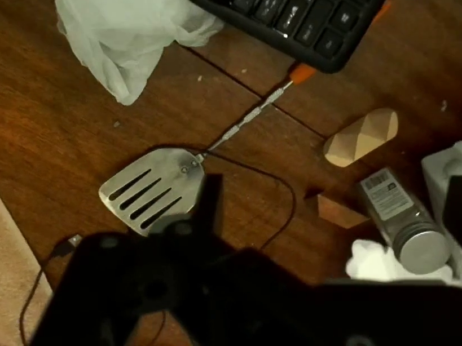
Query: Which way should a wrist camera swing, right or left, to re-center its view from the white tissue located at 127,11 to the wooden block located at 368,133?
Result: right
Query: Reading the scene right to left like a line of text, which comes first, the wooden block located at 368,133 or the white tissue?
Result: the wooden block
